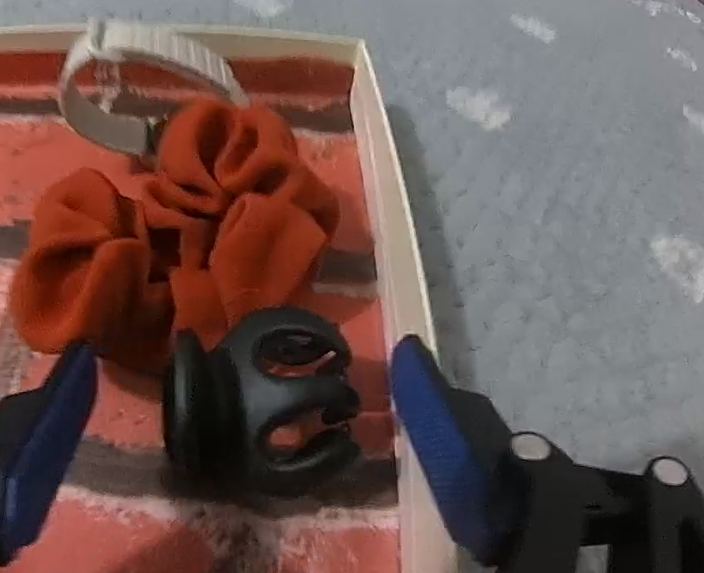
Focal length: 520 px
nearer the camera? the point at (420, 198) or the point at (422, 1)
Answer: point at (420, 198)
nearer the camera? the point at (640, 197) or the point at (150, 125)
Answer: point at (150, 125)
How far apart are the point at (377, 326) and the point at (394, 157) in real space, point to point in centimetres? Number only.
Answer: 5.6
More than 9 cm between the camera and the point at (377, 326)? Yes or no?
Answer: yes
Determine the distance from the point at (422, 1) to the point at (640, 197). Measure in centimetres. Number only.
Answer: 21.1
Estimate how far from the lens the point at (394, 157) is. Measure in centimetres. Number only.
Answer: 17.2
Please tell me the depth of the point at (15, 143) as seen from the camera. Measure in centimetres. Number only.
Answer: 18.5
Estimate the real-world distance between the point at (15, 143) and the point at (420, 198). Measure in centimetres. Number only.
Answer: 17.6
